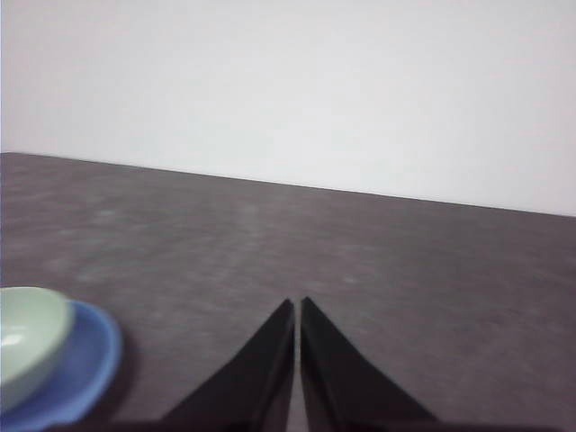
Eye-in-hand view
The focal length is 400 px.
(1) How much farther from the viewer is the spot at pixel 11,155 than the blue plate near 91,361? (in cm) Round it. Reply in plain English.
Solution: Around 52 centimeters, I think.
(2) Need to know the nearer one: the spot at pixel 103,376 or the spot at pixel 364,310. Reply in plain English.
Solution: It's the spot at pixel 103,376.
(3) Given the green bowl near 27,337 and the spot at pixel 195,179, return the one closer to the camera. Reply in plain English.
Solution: The green bowl near 27,337.
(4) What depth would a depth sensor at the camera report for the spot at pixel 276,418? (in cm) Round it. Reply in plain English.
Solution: Roughly 9 centimeters from the viewpoint.
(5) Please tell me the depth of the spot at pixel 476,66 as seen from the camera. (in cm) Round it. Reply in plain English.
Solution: Around 63 centimeters.
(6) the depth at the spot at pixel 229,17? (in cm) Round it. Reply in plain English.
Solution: That's 68 centimeters.
